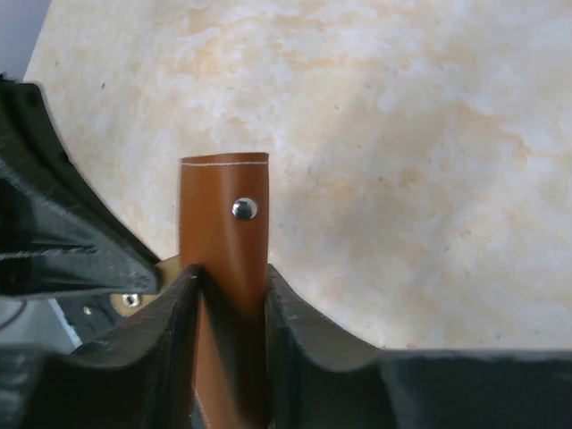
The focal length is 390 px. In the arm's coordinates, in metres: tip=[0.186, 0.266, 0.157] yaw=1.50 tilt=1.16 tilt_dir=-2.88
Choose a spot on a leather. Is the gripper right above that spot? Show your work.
Leather: pixel (221, 240)
Spot straight below the gripper: (359, 278)
Gap right in the image ~ 0.014 m (measured parallel to the ground, though from here the point appears left of the landing spot)
Gap up in the image ~ 0.008 m
Image right, in the arm's axes = (cos(yaw), sin(yaw)) = (cos(1.50), sin(1.50)) = (0.071, 0.997)
Image up, in the arm's axes = (-sin(yaw), cos(yaw)) = (-0.997, 0.071)
Move = gap right * image right + gap up * image up = 0.014 * (0.071, 0.997) + 0.008 * (-0.997, 0.071) = (-0.007, 0.015) m
Goal = tip + move = (0.186, 0.266) + (-0.007, 0.015) = (0.179, 0.281) m
Length of the move = sqrt((-0.007)**2 + 0.015**2) = 0.017 m
Lined up (within 0.02 m)? 0.017 < 0.02, so yes
